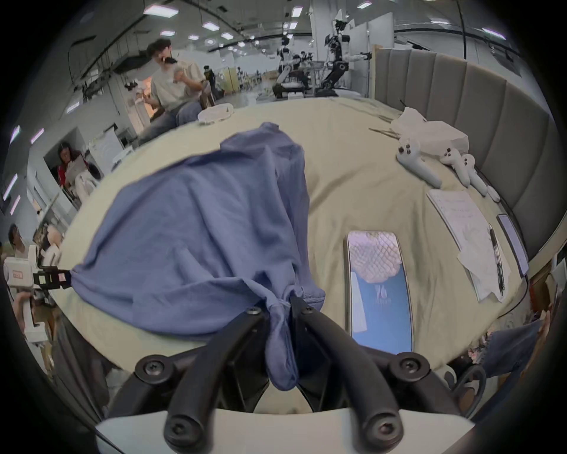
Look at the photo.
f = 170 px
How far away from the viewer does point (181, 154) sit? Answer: 18.1 inches
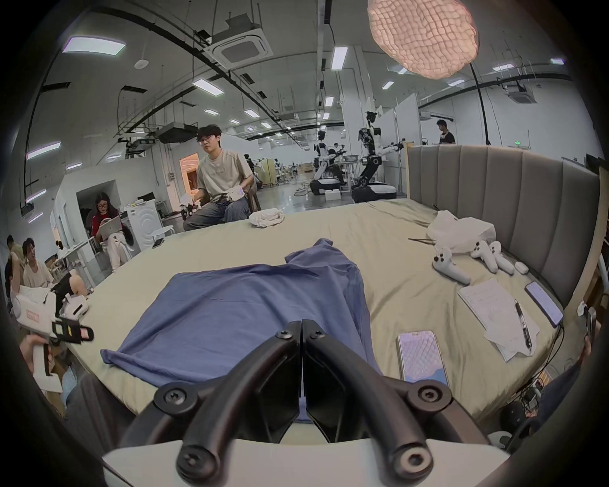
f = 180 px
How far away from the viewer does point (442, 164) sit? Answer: 24.9 inches
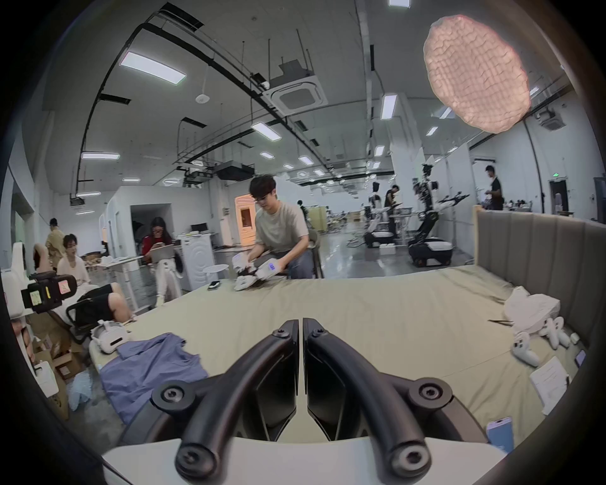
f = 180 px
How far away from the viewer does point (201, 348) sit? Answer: 19.5 inches
